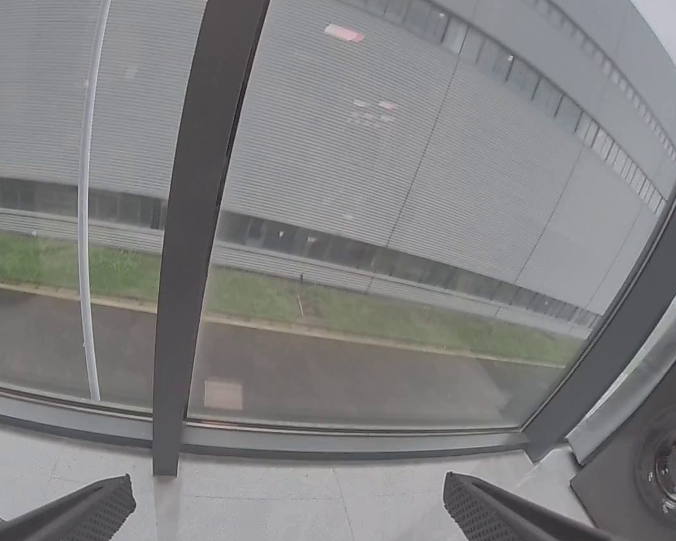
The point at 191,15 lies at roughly 0.434 m from the camera.
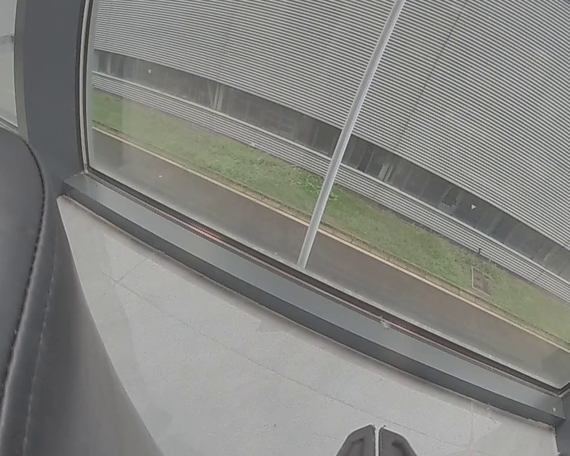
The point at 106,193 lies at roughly 0.771 m from the camera.
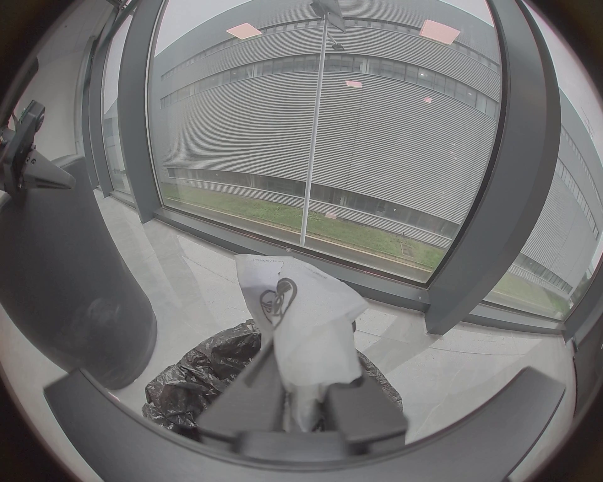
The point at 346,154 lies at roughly 0.380 m from the camera.
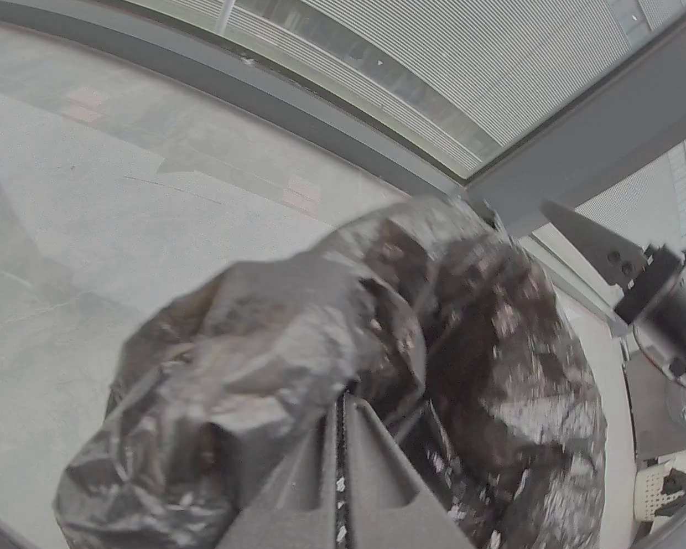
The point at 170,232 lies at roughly 0.269 m from the camera.
